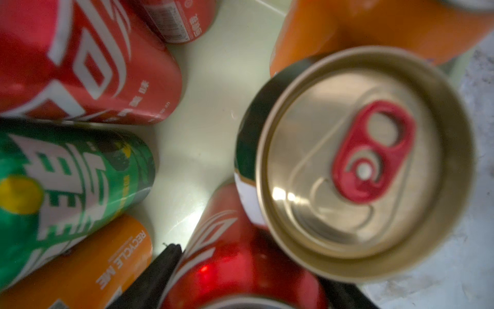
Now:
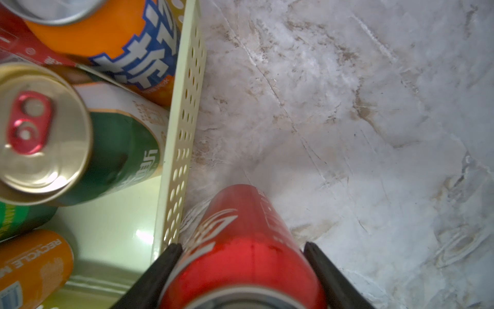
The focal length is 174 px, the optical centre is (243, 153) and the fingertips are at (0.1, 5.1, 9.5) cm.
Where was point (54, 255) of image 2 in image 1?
[142, 251]
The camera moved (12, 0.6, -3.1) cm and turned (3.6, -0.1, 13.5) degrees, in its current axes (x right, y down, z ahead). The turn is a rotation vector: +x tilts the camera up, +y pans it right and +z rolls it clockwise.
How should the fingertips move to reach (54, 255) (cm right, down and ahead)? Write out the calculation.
Match in image 1: (142, 251)
Lens distortion: small
With the camera's turn undone = (142, 251) rotated by (-3.6, 0.1, -13.5) degrees = (166, 288)
Disparity in x = 166 − 54 = 112 px
Pixels from centre = 166 − 243 = -77 px
Depth = (focal length × move right − pixels from centre × move ahead) / disparity = (174 × 12 − (-77) × (-3.1)) / 112 = (2088 − 238.7) / 112 = 1849.3 / 112 = 16.5 cm
Right of the camera ≈ -18.0 cm
Down from the camera ≈ 9.0 cm
Offset = (right, down, depth) − fingertips = (-18.0, 9.0, 16.5) − (0.1, 5.1, 9.5) = (-18.1, 3.9, 7.0) cm
Is that point where the fingertips would close? no
